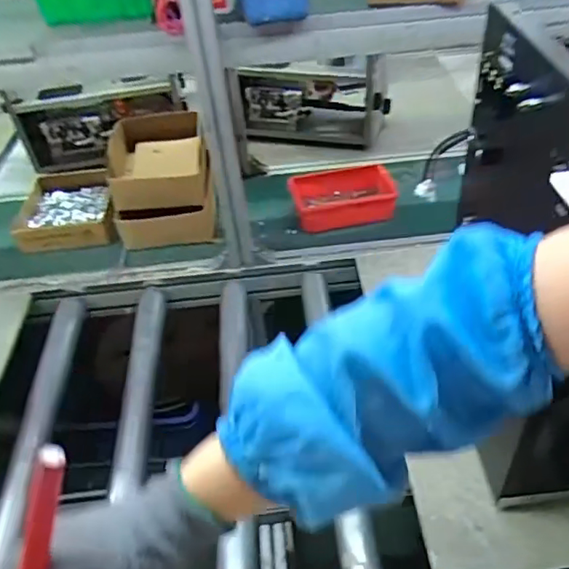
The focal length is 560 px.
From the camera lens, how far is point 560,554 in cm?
59.6

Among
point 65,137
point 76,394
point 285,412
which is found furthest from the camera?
point 76,394

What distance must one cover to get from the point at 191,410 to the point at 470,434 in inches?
46.30

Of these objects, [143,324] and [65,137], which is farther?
[65,137]

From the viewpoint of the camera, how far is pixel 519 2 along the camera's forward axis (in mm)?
784

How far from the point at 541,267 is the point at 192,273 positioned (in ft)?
2.64

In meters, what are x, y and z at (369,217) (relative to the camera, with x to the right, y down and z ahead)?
(0.164, -0.126, 1.080)

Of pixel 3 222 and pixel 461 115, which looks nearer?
pixel 3 222

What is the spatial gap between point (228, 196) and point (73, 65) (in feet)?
0.91

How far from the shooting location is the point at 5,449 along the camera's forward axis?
1.32 m

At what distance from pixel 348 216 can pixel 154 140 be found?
0.43m

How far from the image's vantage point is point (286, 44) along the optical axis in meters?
0.81

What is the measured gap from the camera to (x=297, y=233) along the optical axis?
107.4 cm

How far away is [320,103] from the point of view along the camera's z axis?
4.269 feet

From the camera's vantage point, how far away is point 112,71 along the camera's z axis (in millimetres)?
853

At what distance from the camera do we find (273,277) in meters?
1.04

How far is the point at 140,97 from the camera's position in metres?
1.24

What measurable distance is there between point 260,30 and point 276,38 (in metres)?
0.03

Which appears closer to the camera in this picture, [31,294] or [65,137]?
[31,294]

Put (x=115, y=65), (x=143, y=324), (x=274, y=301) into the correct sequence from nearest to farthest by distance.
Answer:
(x=115, y=65)
(x=143, y=324)
(x=274, y=301)

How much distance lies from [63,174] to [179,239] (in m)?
0.31

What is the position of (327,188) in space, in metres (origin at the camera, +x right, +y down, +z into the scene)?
(0.087, -0.190, 1.138)

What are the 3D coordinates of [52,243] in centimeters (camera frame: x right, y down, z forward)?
(-42.8, -7.3, 107.8)
